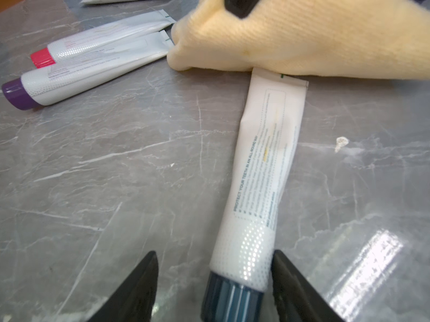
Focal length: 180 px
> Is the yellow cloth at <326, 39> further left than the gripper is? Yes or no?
no
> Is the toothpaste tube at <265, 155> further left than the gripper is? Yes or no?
no
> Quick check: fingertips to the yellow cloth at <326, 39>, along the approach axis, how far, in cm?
about 6.8 cm
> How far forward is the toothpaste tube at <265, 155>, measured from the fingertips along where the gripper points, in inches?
about 1.8 in
